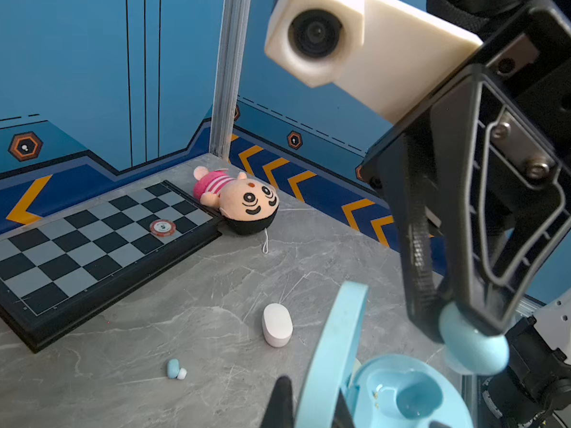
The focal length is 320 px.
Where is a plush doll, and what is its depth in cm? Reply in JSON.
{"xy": [246, 200], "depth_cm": 60.0}
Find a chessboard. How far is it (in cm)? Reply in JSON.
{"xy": [54, 274], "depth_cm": 42.2}
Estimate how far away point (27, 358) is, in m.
0.371
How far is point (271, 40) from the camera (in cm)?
12.4
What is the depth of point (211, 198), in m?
0.624
